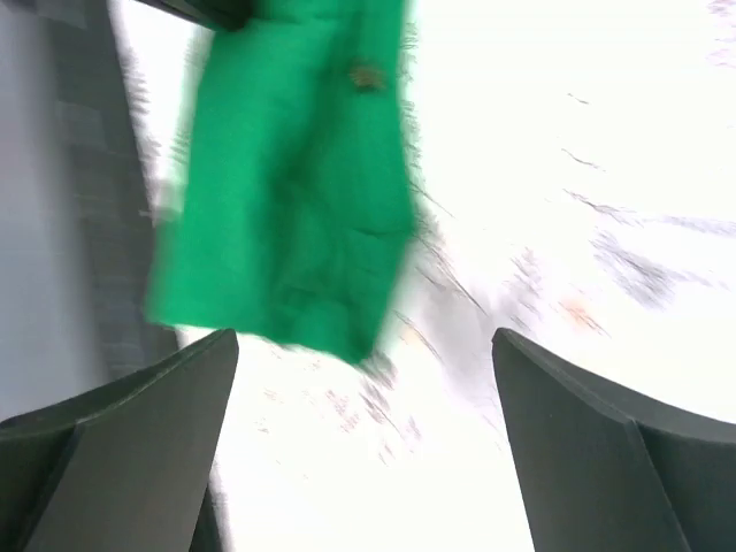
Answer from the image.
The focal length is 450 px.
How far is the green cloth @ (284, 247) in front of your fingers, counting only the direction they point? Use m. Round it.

0.08m

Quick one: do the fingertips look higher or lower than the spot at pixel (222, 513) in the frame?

higher

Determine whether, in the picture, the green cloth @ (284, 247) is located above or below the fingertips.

above

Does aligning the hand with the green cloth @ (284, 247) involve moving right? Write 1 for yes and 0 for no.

0

